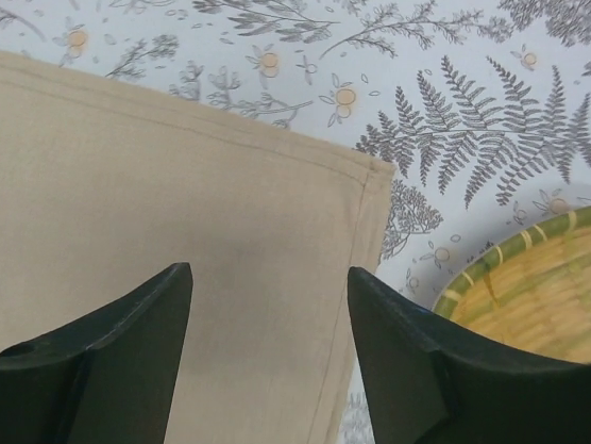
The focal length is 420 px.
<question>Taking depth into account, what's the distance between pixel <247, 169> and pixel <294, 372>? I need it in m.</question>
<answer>Approximately 0.135 m.</answer>
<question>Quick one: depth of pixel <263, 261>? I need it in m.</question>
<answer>Approximately 0.272 m.</answer>
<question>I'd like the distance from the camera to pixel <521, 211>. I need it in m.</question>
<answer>Approximately 0.277 m.</answer>
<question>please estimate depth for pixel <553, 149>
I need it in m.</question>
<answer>Approximately 0.280 m.</answer>
